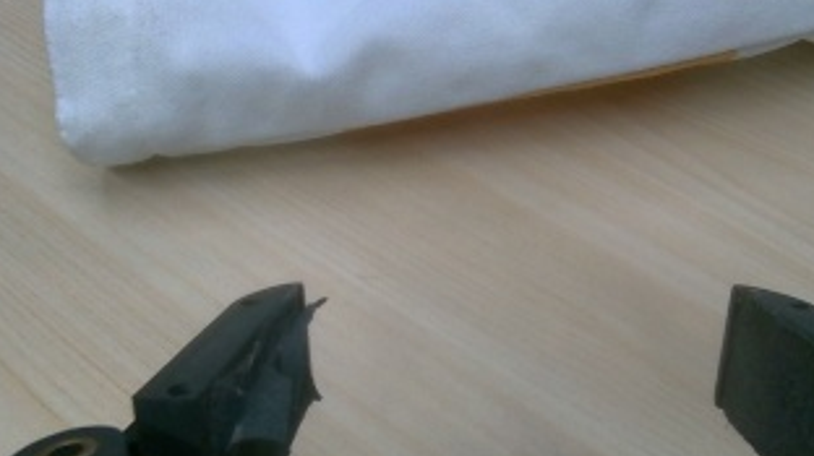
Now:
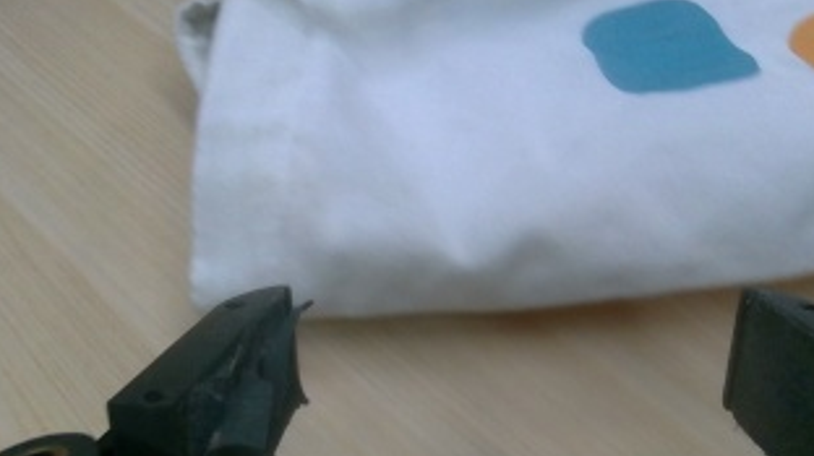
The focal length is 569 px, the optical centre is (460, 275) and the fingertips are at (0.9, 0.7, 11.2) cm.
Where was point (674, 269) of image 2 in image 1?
[523, 68]
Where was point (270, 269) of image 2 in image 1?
[129, 100]
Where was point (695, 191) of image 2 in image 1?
out of view
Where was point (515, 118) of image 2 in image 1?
out of view
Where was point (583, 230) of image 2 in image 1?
[426, 34]
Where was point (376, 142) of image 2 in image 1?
out of view
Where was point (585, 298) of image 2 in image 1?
[441, 104]
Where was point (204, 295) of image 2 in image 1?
[72, 132]
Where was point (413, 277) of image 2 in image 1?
[267, 94]
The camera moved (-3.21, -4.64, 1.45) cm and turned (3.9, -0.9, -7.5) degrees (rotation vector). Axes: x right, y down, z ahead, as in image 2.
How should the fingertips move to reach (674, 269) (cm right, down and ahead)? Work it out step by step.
In image 1: (523, 68)
Lens distortion: small
Without the rotation = (523, 68) rotated by (-3.9, 0.9, 7.5) degrees = (554, 121)
Shift in y = 121 - 269 = -148 px
Pixels from centre = 121 - 275 = -154 px
Depth = (focal length * move down - pixels from centre * move ahead) / shift = (569 * (-4.64) - (-154) * 1.45) / (-148) = (-2640.16 - (-223.3)) / (-148) = -2416.86 / (-148) = 16.3 cm
Right of the camera = (x - centre x) * depth / focal length = (674 - 460) * 16.3 / 569 = 6.1 cm
Down from the camera = (y - centre y) * depth / focal length = (269 - 275) * 16.3 / 569 = -0.2 cm
From the fingertips = (right, down, depth) - fingertips = (6.1, -0.2, 16.3) - (0.9, 0.7, 11.2) = (5.2, -0.9, 5.1) cm
Is that point where the fingertips would close? no
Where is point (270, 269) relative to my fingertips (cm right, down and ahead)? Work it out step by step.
In image 1: (129, 100)
Lens distortion: small
Without the rotation = (129, 100) rotated by (-3.9, 0.9, 7.5) degrees = (170, 103)
Shift in y = 103 - 269 = -166 px
Pixels from centre = 103 - 275 = -172 px
Depth = (focal length * move down - pixels from centre * move ahead) / shift = (569 * (-4.64) - (-172) * 1.45) / (-166) = (-2640.16 - (-249.4)) / (-166) = -2390.76 / (-166) = 14.4 cm
Right of the camera = (x - centre x) * depth / focal length = (270 - 460) * 14.4 / 569 = -4.8 cm
Down from the camera = (y - centre y) * depth / focal length = (269 - 275) * 14.4 / 569 = -0.2 cm
From the fingertips = (right, down, depth) - fingertips = (-4.8, -0.2, 14.4) - (0.9, 0.7, 11.2) = (-5.7, -0.9, 3.2) cm
Is that point where the fingertips would close? no
